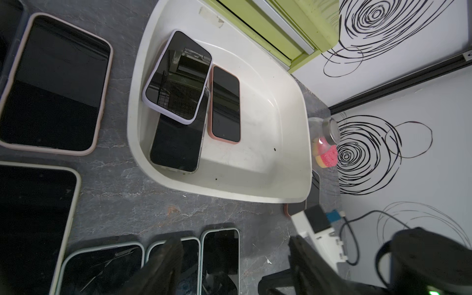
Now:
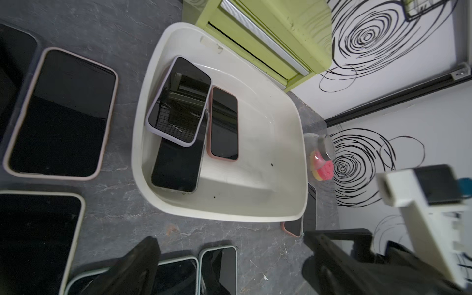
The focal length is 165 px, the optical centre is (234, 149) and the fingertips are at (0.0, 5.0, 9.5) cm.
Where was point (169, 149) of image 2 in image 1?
[168, 127]
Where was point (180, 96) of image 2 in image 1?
[179, 77]
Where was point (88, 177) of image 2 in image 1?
[83, 151]
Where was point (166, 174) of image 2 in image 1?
[166, 152]
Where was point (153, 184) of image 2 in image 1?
[152, 161]
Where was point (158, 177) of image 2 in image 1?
[157, 155]
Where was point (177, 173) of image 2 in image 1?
[177, 152]
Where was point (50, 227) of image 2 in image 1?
[44, 201]
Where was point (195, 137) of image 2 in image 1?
[195, 114]
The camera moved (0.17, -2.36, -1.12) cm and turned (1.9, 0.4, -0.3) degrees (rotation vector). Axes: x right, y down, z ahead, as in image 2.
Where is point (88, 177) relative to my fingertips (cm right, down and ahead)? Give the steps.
Same point in image 1: (83, 151)
Lens distortion: small, but non-square pixels can throw off triangulation
Depth by eye ≈ 19.8 cm
Right of the camera ≈ -17.5 cm
Down from the camera ≈ 3.1 cm
From the fingertips = (right, down, depth) − fingertips = (-17.5, 3.1, 19.8) − (0.0, 5.0, 9.5) = (-17.5, -1.9, 10.3) cm
Would the fingertips close on that exact spot? no
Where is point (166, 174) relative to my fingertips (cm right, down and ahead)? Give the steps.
Same point in image 1: (166, 152)
Lens distortion: small, but non-square pixels can throw off triangulation
Depth by eye ≈ 24.8 cm
Right of the camera ≈ -10.2 cm
Down from the camera ≈ 3.5 cm
From the fingertips = (right, down, depth) − fingertips = (-10.2, 3.5, 24.8) − (0.0, 5.0, 9.5) = (-10.2, -1.5, 15.3) cm
Would the fingertips close on that exact spot? no
